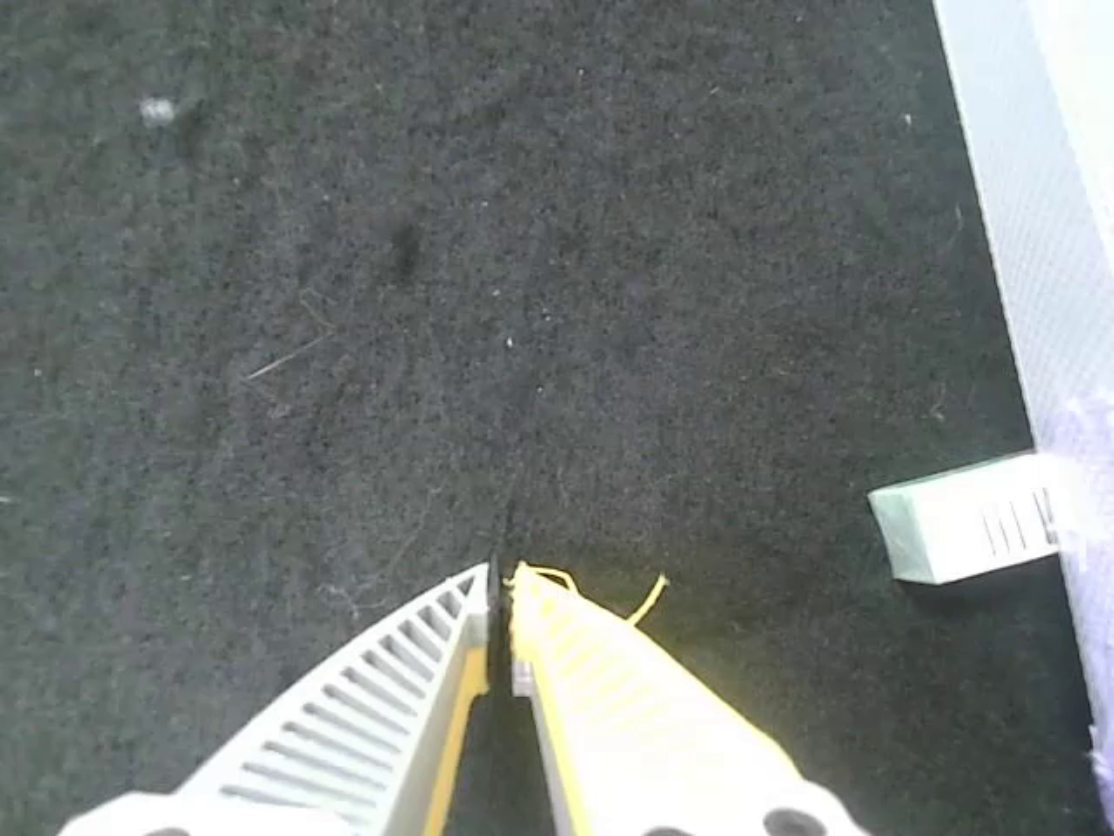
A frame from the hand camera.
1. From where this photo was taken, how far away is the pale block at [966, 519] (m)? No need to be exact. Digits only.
0.14
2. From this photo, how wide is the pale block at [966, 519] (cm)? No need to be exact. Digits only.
2
